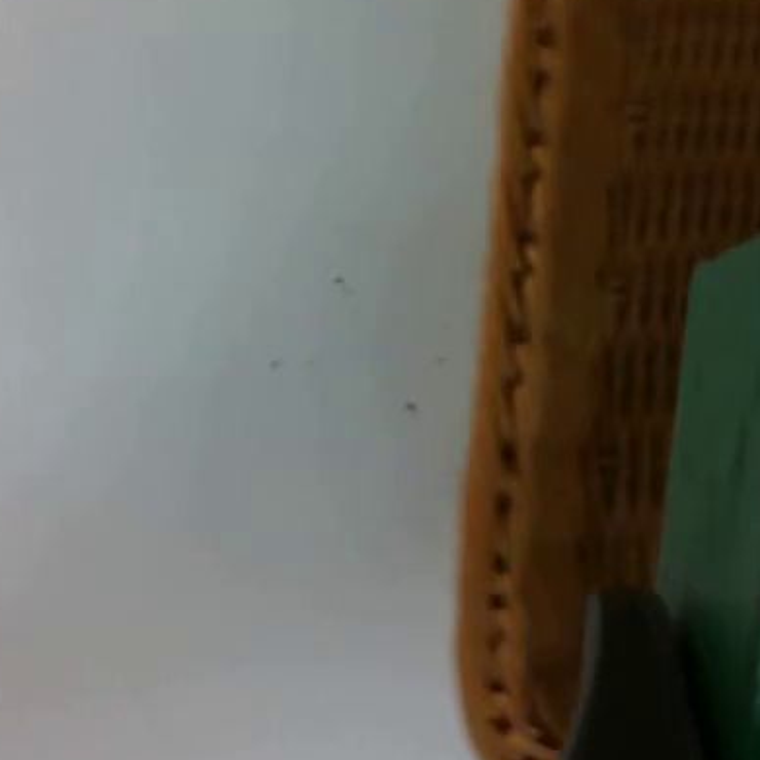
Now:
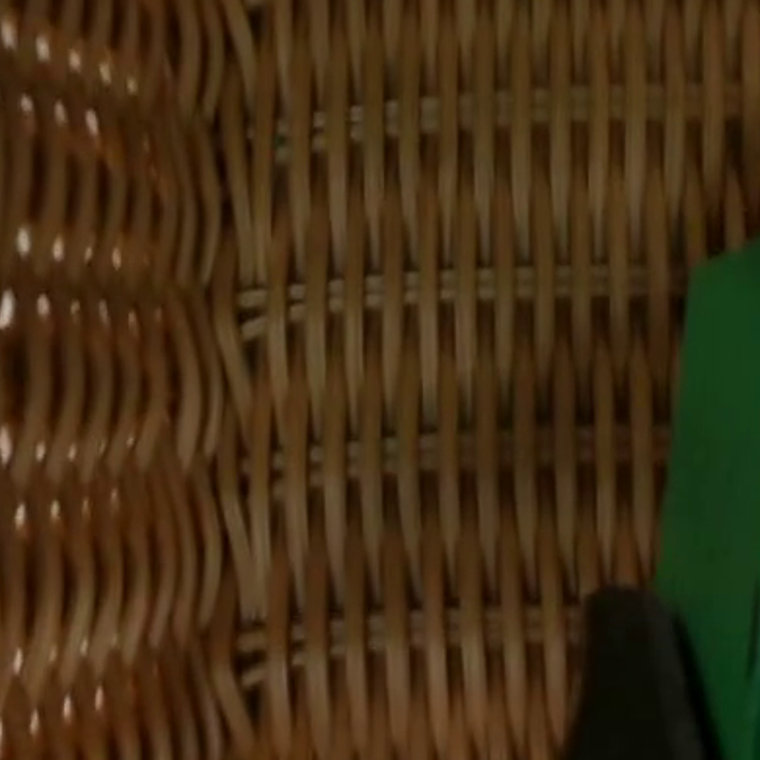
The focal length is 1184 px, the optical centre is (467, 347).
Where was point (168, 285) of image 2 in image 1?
[588, 263]
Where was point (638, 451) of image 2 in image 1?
out of view
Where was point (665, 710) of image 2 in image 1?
on the gripper
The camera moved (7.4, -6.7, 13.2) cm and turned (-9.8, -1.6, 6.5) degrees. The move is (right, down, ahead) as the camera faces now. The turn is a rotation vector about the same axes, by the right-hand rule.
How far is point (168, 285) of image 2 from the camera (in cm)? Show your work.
In image 1: (588, 263)
Lens distortion: small
With the camera's turn undone = (588, 263) rotated by (9.8, 1.6, -6.5) degrees = (603, 39)
Parallax in x = 603 - 168 = 435 px
Pixels from centre = 603 - 467 = 136 px
Depth = (focal length * move right - pixels from centre * move ahead) / parallax = (1184 * 7.4 - 136 * 13.2) / 435 = (8761.6 - 1795.2) / 435 = 6966.4 / 435 = 16.0 cm
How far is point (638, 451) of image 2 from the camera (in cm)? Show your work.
In image 1: out of view, so can't triangulate
Estimated depth: about 16.4 cm
